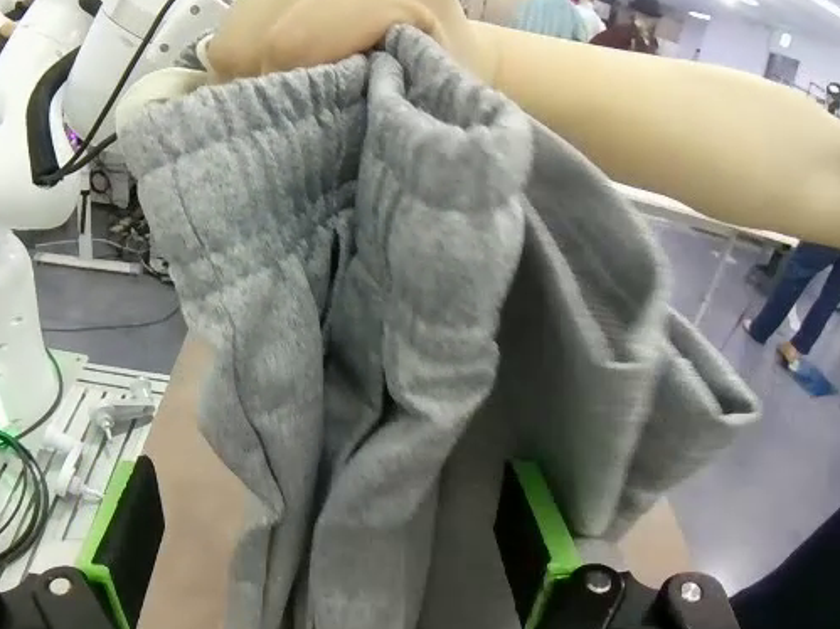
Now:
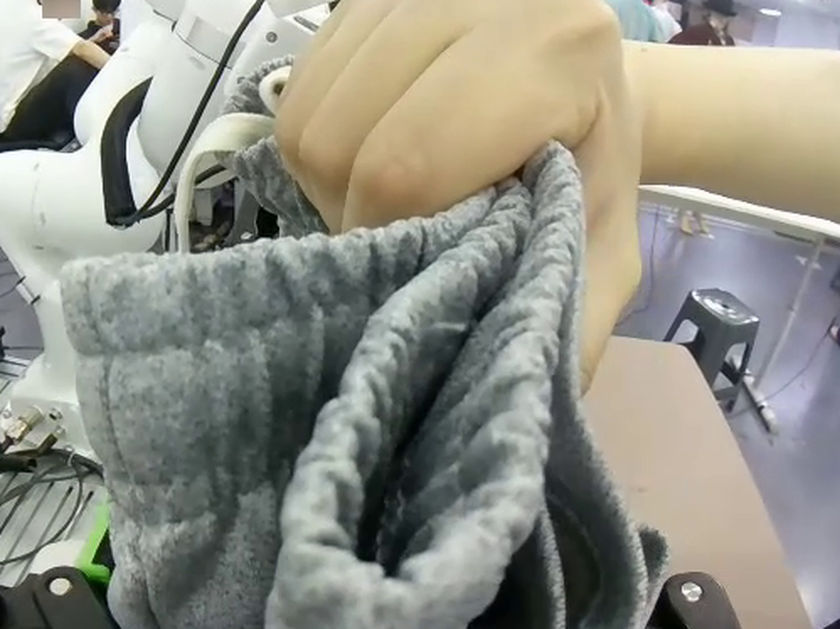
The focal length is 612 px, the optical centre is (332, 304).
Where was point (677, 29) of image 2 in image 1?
[601, 27]
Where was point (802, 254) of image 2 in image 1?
[716, 249]
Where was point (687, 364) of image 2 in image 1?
hidden
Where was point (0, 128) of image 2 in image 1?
out of view
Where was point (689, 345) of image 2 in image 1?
hidden
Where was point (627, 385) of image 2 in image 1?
hidden
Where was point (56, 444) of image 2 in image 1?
out of view
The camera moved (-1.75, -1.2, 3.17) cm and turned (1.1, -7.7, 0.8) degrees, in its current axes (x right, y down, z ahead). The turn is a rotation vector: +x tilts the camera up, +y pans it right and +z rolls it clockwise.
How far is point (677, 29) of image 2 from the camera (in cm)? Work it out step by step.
In image 1: (601, 27)
Lens distortion: too large to triangulate
Estimated depth ≈ 344.5 cm
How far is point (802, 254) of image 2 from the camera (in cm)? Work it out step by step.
In image 1: (716, 249)
Lens distortion: too large to triangulate
Estimated depth ≈ 360.2 cm
